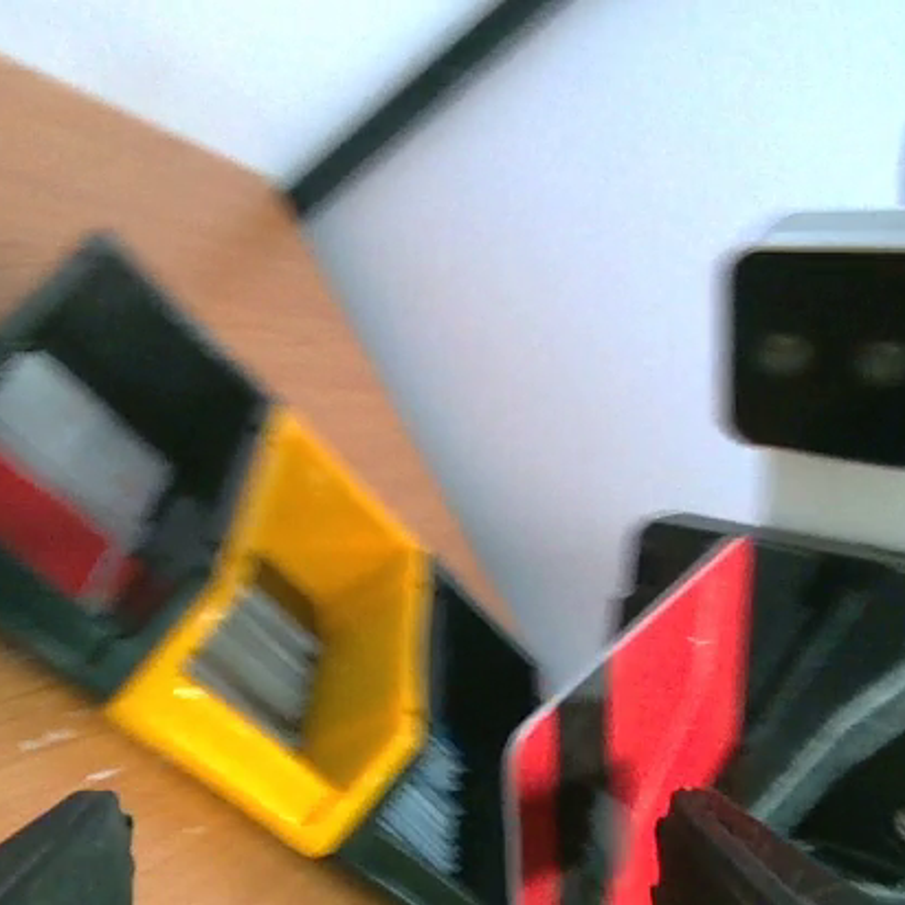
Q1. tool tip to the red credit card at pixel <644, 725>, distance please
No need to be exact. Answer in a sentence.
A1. It measures 32 millimetres.

